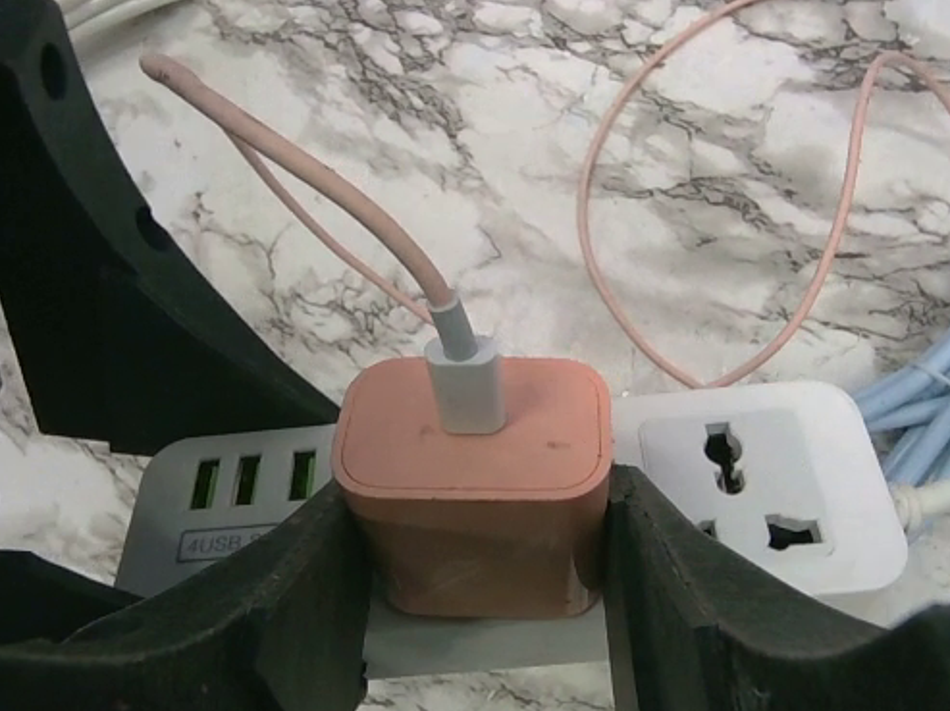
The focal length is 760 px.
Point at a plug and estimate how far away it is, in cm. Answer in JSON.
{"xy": [478, 525], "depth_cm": 11.4}
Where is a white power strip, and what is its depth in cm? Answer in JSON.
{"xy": [212, 492], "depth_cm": 16.2}
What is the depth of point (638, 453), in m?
0.159
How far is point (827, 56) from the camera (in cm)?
29.4
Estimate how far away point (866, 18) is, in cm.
29.3
